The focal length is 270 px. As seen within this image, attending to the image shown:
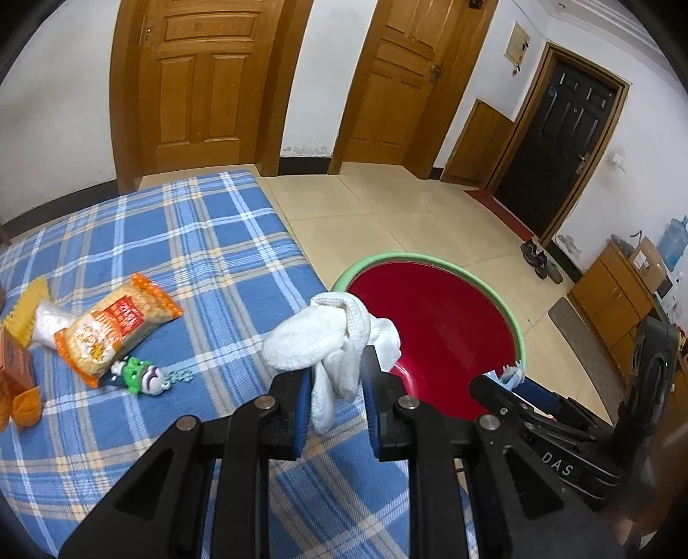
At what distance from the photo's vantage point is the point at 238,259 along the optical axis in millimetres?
233

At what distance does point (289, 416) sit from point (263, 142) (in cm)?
163.2

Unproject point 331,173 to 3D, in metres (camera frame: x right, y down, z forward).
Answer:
(-0.063, -0.751, 1.672)

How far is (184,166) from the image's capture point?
1329 mm

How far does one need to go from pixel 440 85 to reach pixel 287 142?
1355 millimetres

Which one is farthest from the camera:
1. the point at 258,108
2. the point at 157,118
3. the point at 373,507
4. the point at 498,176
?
the point at 498,176

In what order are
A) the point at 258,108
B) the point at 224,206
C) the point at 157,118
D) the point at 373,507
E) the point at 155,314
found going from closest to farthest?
the point at 373,507 < the point at 155,314 < the point at 224,206 < the point at 157,118 < the point at 258,108

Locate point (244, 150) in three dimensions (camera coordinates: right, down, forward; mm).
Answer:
(-619, -864, 1459)

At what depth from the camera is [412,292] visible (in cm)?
37.5

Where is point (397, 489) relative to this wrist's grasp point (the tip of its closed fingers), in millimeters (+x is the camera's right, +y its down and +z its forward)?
(37, 100, 3)

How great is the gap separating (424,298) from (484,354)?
12.3 centimetres

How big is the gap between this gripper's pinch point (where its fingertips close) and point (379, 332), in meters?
0.023

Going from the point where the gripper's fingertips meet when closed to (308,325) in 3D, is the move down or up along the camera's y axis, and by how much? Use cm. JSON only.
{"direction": "up", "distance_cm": 1.9}

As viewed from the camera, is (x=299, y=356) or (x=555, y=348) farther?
(x=555, y=348)

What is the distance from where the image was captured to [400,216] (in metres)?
1.518

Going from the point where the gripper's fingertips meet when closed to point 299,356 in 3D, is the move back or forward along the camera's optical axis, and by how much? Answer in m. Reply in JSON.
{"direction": "back", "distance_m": 0.041}

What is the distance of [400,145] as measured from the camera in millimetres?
2006

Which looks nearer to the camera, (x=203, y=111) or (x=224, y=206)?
(x=224, y=206)

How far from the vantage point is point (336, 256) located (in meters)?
1.137

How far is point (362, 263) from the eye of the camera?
30.1 cm

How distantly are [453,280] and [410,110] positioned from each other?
2023mm

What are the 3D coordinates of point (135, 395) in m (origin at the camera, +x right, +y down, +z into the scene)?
(-0.142, 0.076, 0.130)

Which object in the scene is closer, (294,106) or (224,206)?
(224,206)

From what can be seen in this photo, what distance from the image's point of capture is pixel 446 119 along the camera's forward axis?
5.513 ft

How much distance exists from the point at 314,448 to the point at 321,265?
0.954 meters

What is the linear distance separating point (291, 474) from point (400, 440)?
0.107m

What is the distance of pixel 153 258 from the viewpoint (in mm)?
207
